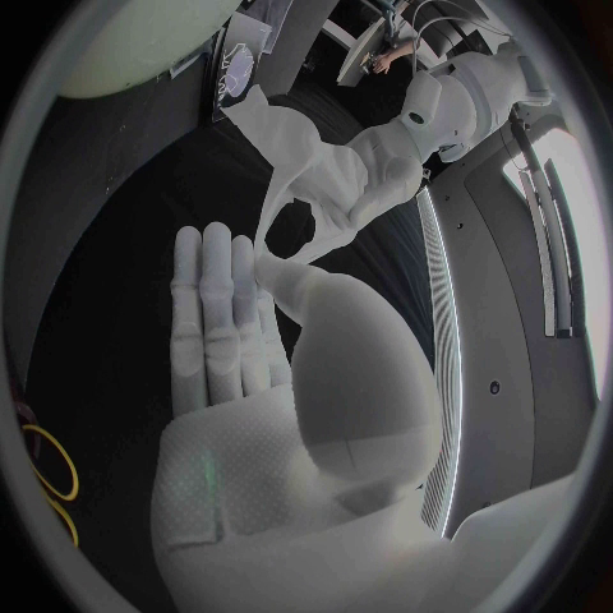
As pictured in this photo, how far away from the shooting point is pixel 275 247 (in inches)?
25.12
